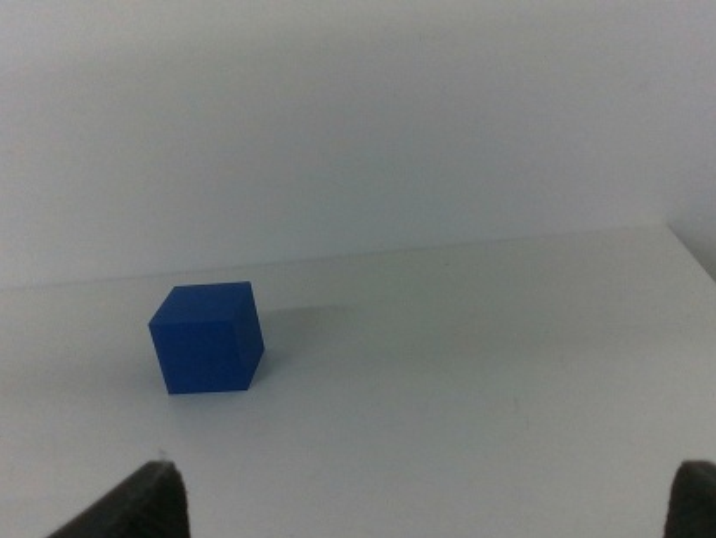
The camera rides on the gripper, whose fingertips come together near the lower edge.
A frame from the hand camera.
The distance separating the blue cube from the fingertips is 36.4 centimetres.
